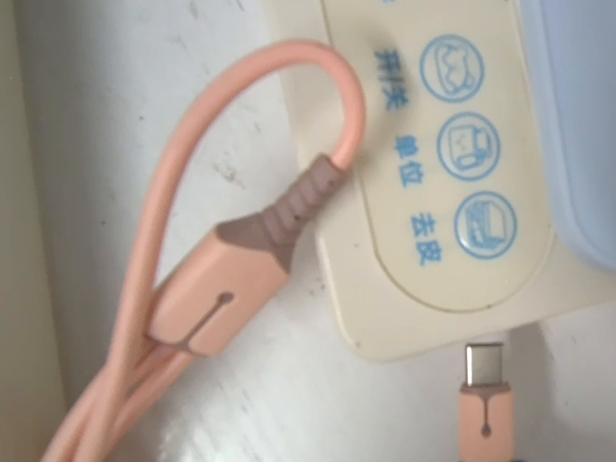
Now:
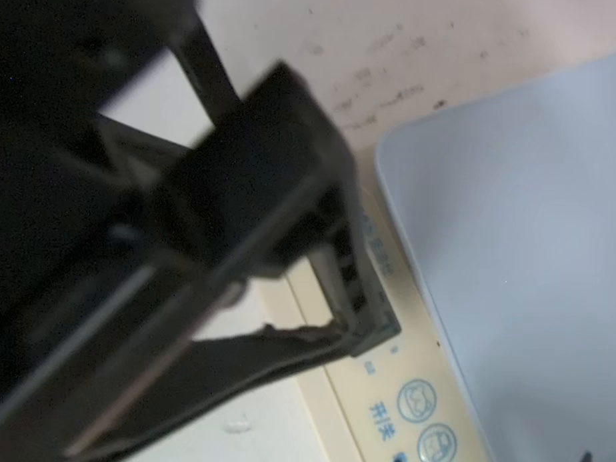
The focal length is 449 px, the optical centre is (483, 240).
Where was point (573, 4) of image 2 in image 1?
out of view
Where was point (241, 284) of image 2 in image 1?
moved
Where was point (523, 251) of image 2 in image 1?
out of view
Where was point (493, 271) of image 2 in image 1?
out of view
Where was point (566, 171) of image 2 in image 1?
out of view
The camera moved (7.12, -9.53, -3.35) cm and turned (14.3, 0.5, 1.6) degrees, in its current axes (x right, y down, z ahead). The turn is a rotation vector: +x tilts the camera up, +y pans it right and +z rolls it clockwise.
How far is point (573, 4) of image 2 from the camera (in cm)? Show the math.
Same point in image 1: out of view, so can't triangulate
Depth ≈ 22.7 cm
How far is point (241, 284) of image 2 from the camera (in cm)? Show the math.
Same point in image 1: it moved, so can't triangulate
Depth ≈ 5.9 cm
